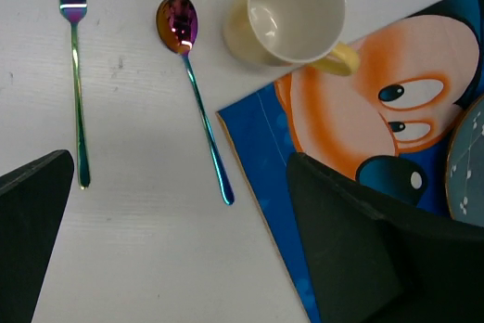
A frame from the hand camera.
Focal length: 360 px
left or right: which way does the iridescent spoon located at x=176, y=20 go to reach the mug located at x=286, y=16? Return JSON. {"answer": "right"}
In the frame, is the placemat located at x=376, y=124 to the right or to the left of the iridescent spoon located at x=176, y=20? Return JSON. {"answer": "right"}
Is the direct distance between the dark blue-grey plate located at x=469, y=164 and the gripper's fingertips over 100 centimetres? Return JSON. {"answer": false}
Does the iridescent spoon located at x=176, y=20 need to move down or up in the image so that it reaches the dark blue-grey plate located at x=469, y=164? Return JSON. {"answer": "down"}
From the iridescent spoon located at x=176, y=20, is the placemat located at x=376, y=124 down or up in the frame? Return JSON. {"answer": "down"}
